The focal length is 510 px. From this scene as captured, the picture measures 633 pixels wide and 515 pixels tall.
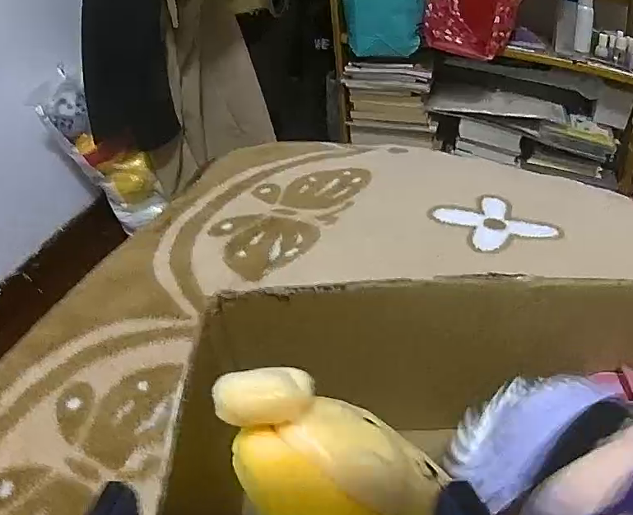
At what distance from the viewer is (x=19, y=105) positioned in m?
0.954

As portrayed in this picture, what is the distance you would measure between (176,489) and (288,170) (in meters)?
0.440

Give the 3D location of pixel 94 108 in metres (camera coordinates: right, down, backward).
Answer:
(-0.454, -0.331, -0.968)

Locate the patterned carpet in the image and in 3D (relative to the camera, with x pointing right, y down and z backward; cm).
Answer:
(377, 215), at (5.2, -3.7, -43.8)

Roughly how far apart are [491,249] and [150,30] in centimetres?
82.6

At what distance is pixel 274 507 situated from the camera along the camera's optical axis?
0.367 ft

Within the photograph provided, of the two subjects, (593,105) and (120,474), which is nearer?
(120,474)

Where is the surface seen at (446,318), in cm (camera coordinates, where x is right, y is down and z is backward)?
(5.4, 2.4, -20.5)

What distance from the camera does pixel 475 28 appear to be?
0.882 metres

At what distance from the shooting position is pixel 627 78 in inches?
34.33

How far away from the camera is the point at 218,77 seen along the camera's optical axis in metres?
1.047

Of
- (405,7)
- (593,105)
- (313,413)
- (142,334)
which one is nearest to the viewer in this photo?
(313,413)

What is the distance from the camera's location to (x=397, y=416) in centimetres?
25.1

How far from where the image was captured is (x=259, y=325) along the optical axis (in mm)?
208

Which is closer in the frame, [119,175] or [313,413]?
[313,413]

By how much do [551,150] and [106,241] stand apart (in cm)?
112.5

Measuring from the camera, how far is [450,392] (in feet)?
0.775

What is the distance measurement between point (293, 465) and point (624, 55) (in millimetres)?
1157
